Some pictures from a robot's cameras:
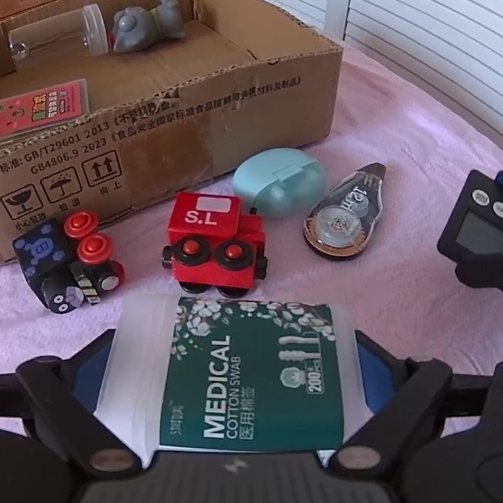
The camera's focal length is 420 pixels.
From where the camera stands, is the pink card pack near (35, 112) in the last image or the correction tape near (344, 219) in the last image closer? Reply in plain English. The correction tape, I think.
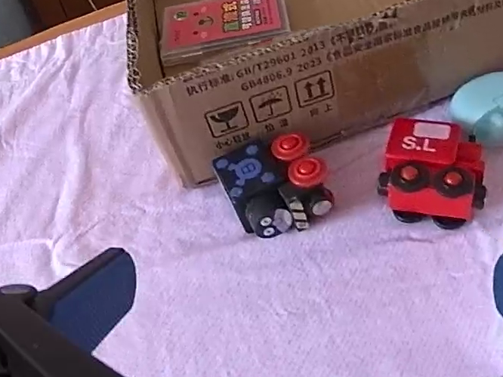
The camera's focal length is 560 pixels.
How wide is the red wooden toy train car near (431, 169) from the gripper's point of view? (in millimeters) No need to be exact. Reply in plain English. Around 51 mm, I'd say.
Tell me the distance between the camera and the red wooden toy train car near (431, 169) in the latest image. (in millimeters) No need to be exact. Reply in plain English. I'd say 269 mm.
